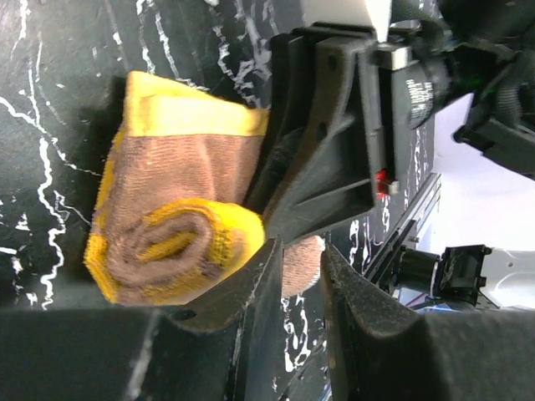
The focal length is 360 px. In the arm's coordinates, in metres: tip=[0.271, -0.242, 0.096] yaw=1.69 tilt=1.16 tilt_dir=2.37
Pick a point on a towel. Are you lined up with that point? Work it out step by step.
Towel: pixel (176, 236)
Where the gripper would land if lowered straight down: (168, 221)
Error right in the picture ≈ -0.023 m, ignoring height (the point only appears right of the landing spot because of the viewpoint)
Error up in the picture ≈ 0.005 m, ignoring height (the point only appears below the landing spot because of the viewpoint)
Picture right, in the arm's axes = (cos(yaw), sin(yaw)) = (cos(1.69), sin(1.69)) = (-0.119, 0.993)
Picture up, in the arm's axes = (-sin(yaw), cos(yaw)) = (-0.993, -0.119)
Move = error right * picture right + error up * picture up = -0.023 * (-0.119, 0.993) + 0.005 * (-0.993, -0.119) = (-0.002, -0.023) m
Goal = tip + move = (0.271, -0.242) + (-0.002, -0.023) = (0.269, -0.265) m
Distance to move = sqrt((-0.002)^2 + (-0.023)^2) = 0.023 m
Lined up (within 0.02 m)? 0.023 >= 0.02, so no
